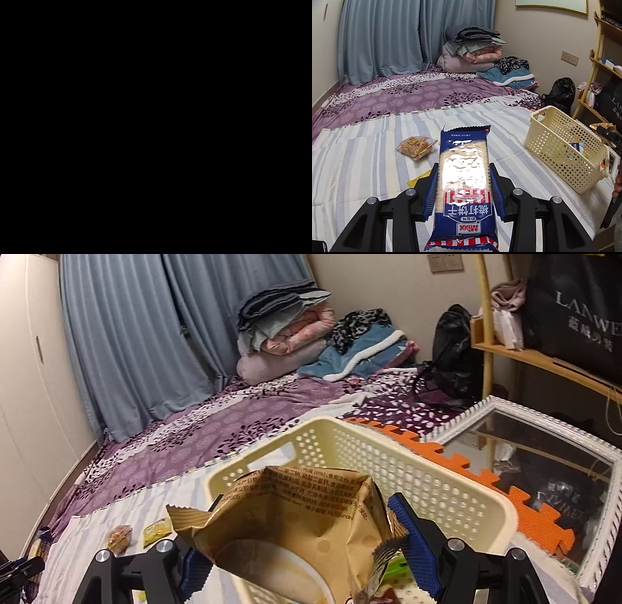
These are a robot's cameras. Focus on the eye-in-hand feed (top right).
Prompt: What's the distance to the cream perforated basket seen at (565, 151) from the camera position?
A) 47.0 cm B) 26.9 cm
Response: B

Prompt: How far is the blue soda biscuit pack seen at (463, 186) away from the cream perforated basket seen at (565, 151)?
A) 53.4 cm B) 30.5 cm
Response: B

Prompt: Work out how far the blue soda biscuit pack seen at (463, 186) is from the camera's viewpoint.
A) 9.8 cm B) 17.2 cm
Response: A

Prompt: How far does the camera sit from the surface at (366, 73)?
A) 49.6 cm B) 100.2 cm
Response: B

